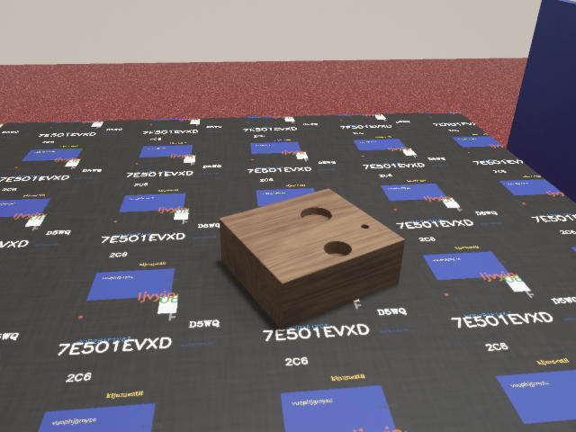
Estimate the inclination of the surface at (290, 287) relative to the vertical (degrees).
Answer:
Roughly 0 degrees.
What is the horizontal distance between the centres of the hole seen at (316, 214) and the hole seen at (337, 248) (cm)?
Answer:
Roughly 6.8cm.
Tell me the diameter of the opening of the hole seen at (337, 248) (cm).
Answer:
Roughly 2.7cm.
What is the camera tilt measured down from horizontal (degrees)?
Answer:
Roughly 30 degrees.
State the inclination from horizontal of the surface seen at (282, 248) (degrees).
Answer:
Roughly 0 degrees.
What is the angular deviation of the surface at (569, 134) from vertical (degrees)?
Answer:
Roughly 0 degrees.
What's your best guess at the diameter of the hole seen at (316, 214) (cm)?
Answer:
Roughly 3.4cm.
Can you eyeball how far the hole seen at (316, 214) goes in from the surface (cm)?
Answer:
Roughly 0.9cm.
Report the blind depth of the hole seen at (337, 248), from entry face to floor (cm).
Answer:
Roughly 1.5cm.
